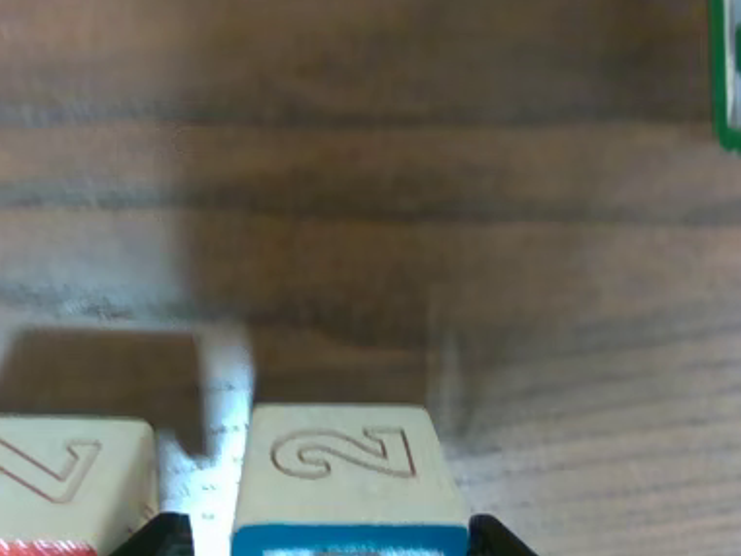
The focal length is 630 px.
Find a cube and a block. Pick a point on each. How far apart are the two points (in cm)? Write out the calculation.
Cube: pixel (32, 498), depth: about 8.5 cm
Block: pixel (351, 510), depth: about 7.7 cm
Offset across the image: about 4.3 cm
Depth offset = 8.5 - 7.7 = 0.8 cm
Straight-line distance = sqrt(offset across the image^2 + depth offset^2) = sqrt(4.3^2 + 0.8^2) = 4.4 cm
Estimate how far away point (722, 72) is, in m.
0.086
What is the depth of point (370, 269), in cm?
9.7
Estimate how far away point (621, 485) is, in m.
0.113
